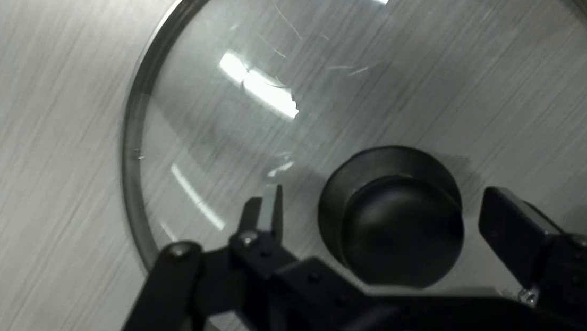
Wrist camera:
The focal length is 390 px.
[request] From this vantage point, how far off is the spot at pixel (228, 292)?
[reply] 0.114 m.
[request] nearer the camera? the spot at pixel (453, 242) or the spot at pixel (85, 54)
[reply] The spot at pixel (453, 242).
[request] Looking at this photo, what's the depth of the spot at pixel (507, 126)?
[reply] 0.183 m.
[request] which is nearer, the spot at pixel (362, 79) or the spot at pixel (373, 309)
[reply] The spot at pixel (373, 309).
